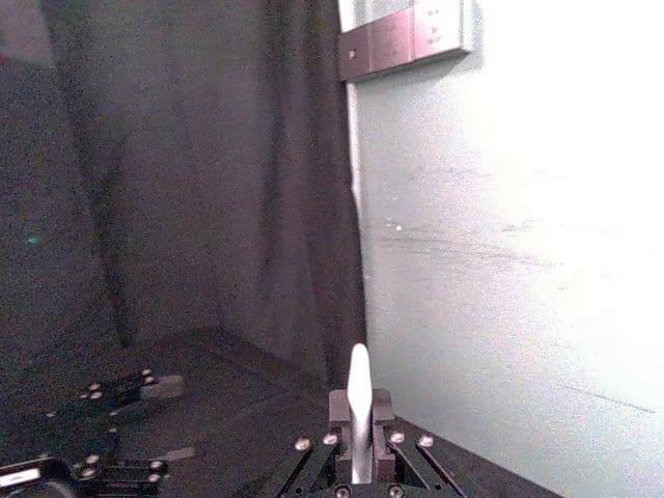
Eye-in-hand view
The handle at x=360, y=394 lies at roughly 15cm from the camera.
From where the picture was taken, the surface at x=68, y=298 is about 68cm away.
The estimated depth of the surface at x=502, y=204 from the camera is 66cm.
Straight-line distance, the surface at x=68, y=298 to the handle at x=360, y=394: 70cm.
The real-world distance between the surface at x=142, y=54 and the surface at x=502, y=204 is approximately 65cm.
